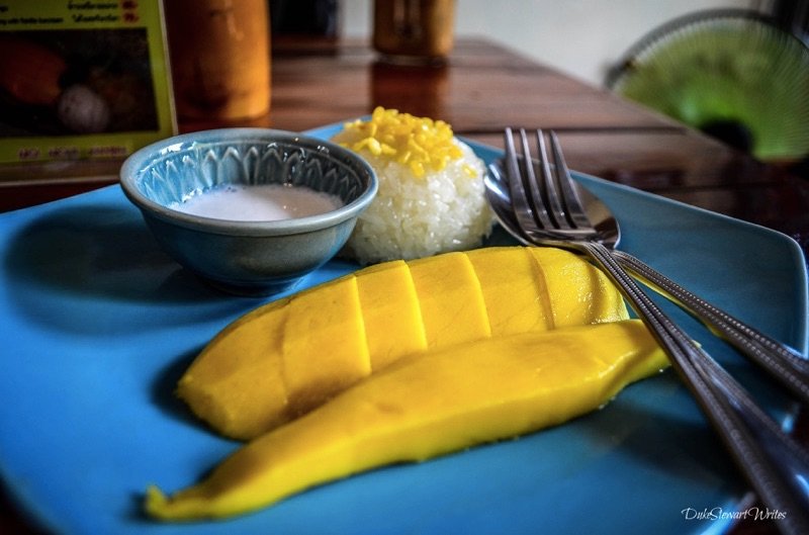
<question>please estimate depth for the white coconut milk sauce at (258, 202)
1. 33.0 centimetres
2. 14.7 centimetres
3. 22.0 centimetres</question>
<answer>1</answer>
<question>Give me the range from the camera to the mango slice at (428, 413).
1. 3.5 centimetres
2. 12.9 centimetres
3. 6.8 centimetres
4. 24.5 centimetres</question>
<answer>4</answer>
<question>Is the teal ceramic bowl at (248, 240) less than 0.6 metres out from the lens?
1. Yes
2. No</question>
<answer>1</answer>
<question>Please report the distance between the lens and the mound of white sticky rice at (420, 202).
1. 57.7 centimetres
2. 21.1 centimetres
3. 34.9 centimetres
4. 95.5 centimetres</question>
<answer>3</answer>
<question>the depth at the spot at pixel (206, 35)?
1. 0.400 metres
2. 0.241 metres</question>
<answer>1</answer>
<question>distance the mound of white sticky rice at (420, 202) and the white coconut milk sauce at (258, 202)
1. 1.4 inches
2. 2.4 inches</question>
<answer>2</answer>
